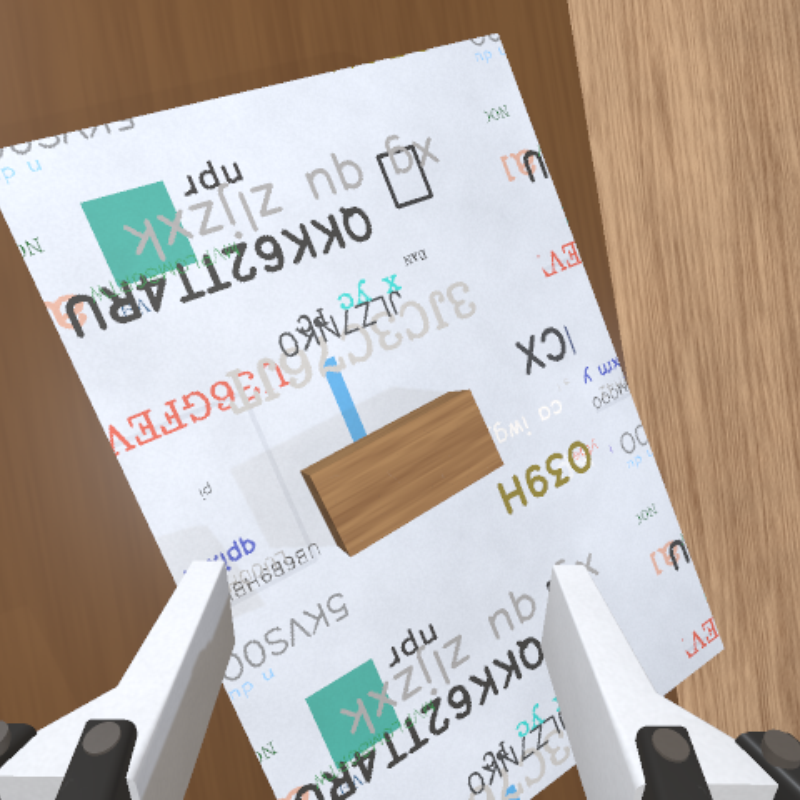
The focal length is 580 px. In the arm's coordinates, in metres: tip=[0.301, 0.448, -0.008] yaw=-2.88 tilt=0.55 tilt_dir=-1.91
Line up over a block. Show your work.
Block: pixel (402, 470)
Going straight down, the gripper lands at: (343, 563)
Gap right in the image ≈ 0.011 m
Gap up in the image ≈ 0.026 m
Image right, in the arm's axes = (cos(yaw), sin(yaw)) = (cos(-2.88), sin(-2.88)) = (-0.966, -0.259)
Image up, in the arm's axes = (-sin(yaw), cos(yaw)) = (0.259, -0.966)
Move = gap right * image right + gap up * image up = 0.011 * (-0.966, -0.259) + 0.026 * (0.259, -0.966) = (-0.004, -0.028) m
New position = tip + move = (0.301, 0.448) + (-0.004, -0.028) = (0.297, 0.420) m
Distance to move = sqrt((-0.004)^2 + (-0.028)^2) = 0.028 m
Lined up already (within 0.02 m)? 0.028 >= 0.02, so no
